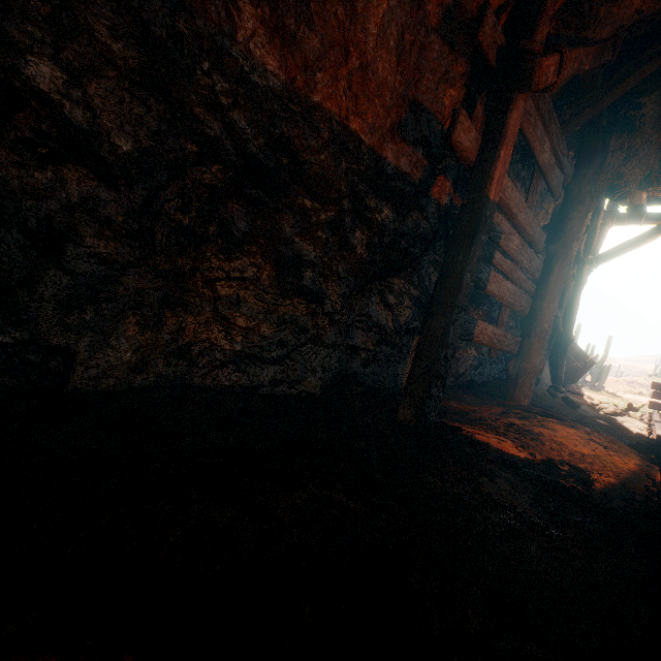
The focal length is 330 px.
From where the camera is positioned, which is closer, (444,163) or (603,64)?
(444,163)

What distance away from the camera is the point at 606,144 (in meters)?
4.21

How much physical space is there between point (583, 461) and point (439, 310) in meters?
1.70

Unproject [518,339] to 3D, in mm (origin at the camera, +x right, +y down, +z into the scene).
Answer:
(2531, 118, 4438)

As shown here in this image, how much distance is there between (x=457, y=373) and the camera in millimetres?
5074

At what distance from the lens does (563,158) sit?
396 centimetres

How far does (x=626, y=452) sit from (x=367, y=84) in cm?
396

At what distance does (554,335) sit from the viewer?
5.95 meters

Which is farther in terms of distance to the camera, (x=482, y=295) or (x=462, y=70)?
(x=482, y=295)

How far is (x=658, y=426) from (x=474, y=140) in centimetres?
589

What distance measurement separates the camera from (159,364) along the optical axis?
2.10 meters

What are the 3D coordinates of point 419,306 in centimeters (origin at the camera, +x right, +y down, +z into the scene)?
(102, -28, 379)

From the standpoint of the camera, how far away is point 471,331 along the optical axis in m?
3.33

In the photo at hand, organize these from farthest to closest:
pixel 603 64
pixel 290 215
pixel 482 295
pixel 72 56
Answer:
pixel 482 295
pixel 603 64
pixel 290 215
pixel 72 56

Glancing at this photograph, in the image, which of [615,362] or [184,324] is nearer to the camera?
[184,324]

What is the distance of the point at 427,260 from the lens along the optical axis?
11.5ft

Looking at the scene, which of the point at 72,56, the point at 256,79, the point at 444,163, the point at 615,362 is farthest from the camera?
the point at 615,362

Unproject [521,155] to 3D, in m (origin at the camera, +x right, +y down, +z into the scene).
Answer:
(2.38, -2.18, 4.12)

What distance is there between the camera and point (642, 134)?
3971 mm

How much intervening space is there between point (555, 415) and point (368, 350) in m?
2.46

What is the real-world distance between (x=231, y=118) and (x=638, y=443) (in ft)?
18.2

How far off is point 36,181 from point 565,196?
5.40 meters

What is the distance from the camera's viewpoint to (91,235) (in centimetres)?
157
